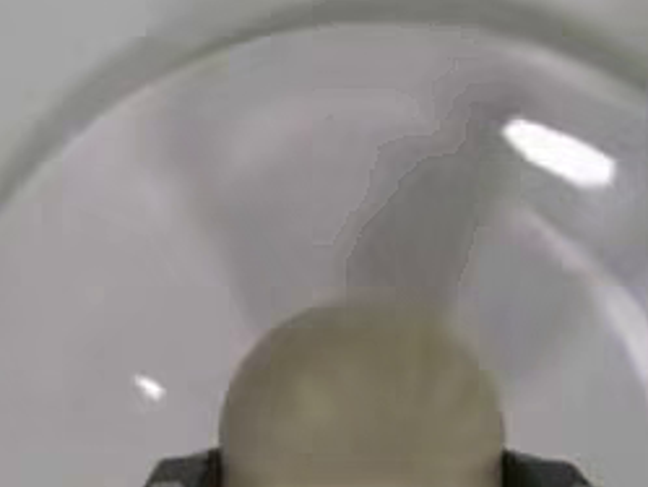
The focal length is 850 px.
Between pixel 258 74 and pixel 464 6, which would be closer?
pixel 258 74

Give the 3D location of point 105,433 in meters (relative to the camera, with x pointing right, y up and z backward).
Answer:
(-0.076, -0.066, -0.294)

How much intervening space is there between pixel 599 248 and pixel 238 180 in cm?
12.5

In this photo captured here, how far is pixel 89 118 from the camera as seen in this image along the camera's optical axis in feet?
0.975

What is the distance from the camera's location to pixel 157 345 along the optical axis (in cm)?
29.2

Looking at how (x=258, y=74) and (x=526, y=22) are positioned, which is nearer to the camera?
(x=258, y=74)

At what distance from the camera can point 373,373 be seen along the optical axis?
0.220m

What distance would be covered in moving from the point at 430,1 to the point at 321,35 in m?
0.050

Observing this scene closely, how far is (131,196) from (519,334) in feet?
0.462

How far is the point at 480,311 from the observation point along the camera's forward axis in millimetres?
297

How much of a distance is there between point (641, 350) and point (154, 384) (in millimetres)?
170

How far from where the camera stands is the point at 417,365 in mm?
221

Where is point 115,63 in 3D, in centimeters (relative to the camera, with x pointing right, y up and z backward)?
(-7.2, 6.2, -29.7)

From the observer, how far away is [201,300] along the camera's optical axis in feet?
0.957

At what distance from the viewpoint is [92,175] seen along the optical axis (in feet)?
0.901

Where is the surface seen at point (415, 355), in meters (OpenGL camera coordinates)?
(0.024, -0.029, -0.222)

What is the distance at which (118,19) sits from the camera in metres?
0.296

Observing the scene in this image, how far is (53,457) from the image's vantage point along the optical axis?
11.46 inches

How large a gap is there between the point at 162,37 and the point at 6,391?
13.2cm

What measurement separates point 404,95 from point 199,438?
0.449 ft
